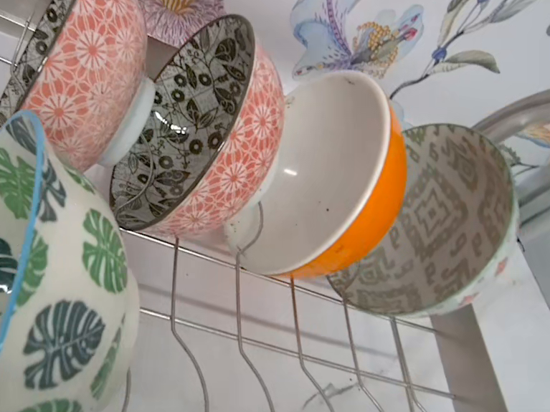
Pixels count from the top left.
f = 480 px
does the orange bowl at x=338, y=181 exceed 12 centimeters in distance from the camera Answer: Yes
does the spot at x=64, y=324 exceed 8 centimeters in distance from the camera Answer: Yes
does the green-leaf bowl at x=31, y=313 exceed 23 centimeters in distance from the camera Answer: No
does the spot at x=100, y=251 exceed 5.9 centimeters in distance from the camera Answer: Yes
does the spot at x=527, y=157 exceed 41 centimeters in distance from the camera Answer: Yes
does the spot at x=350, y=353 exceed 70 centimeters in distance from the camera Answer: No
